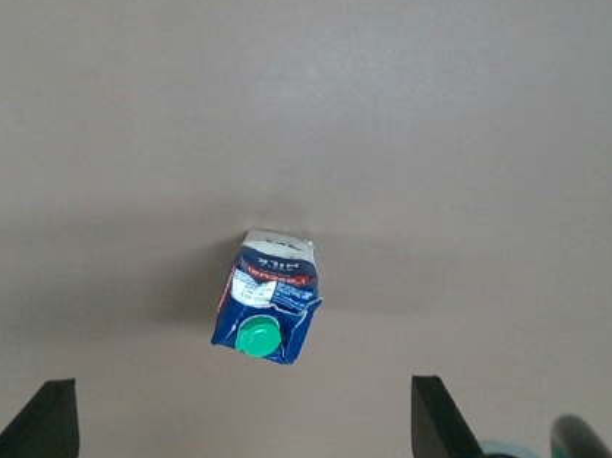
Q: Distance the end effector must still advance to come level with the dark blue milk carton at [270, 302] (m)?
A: approximately 0.255 m
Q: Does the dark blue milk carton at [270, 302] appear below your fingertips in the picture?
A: no
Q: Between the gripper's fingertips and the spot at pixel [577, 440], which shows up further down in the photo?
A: the spot at pixel [577, 440]
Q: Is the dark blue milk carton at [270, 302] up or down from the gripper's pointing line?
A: down
